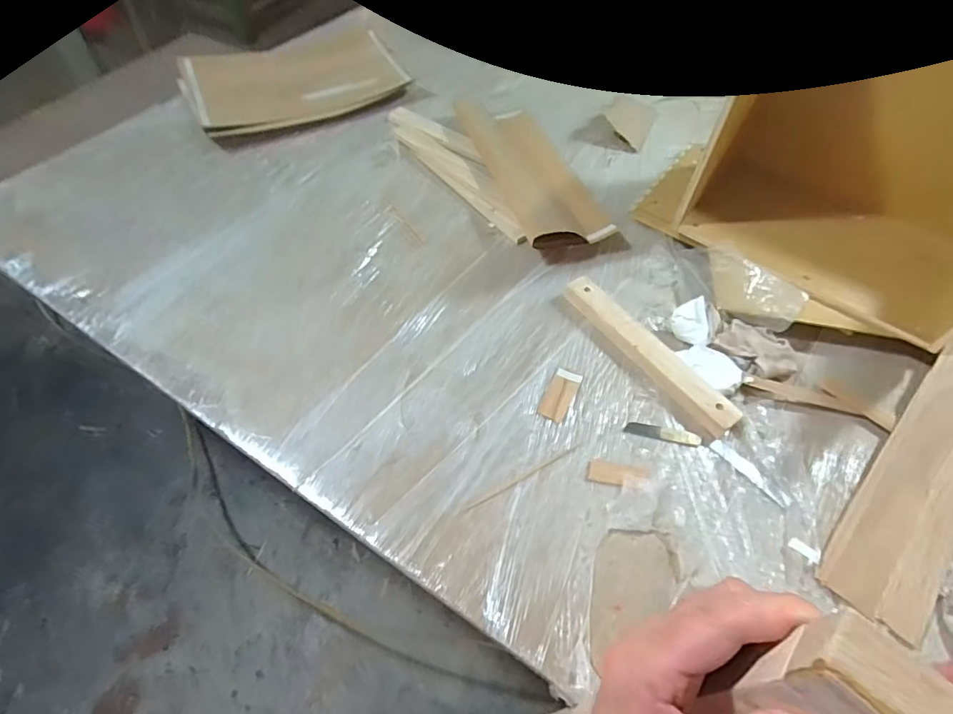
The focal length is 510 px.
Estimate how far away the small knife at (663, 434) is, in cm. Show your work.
Edges: (624, 426), (703, 442)
Physical size across the view: about 10.0 cm
Apparent size = sqrt((703 - 624)^2 + (442 - 426)^2) = 81 px
Depth = focal length * physical size / apparent size = 510 * 10.0 / 81 = 63.0 cm
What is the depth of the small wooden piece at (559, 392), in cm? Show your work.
Edges: (571, 372), (548, 419)
Physical size across the view: about 6.9 cm
Apparent size = sqrt((571 - 548)^2 + (419 - 372)^2) = 52 px
Depth = focal length * physical size / apparent size = 510 * 6.9 / 52 = 67.7 cm
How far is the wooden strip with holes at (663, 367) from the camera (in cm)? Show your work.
Edges: (566, 286), (728, 430)
Physical size across the view: about 30.0 cm
Apparent size = sqrt((728 - 566)^2 + (430 - 286)^2) = 217 px
Depth = focal length * physical size / apparent size = 510 * 30.0 / 217 = 70.5 cm
